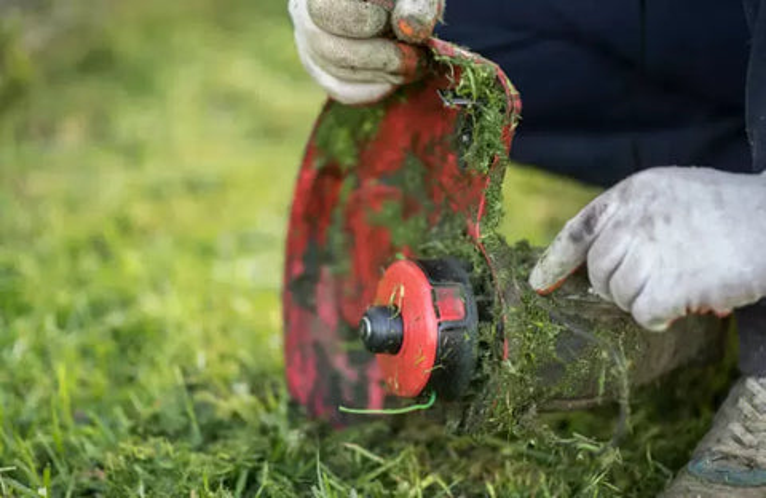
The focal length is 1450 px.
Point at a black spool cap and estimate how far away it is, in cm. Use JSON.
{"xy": [382, 329], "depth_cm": 90.6}
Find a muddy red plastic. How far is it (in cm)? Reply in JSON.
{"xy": [372, 241], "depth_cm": 109.0}
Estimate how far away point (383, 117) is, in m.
1.049
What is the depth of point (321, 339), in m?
1.107
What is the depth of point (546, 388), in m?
0.914
